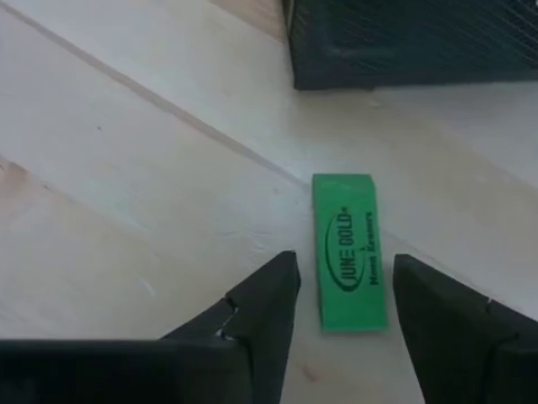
[request] I'm the arm. In my wrist camera, how far is the green block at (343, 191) above or below where I'm pointing?
[reply] The TCP, moving up or down in the tool frame to center on the green block, needs to go 0.020 metres up.
[request] What's the along-axis gap between the gripper tips and the green block?
[reply] For the fingertips to be even with the green block, the arm must advance 0.010 metres.
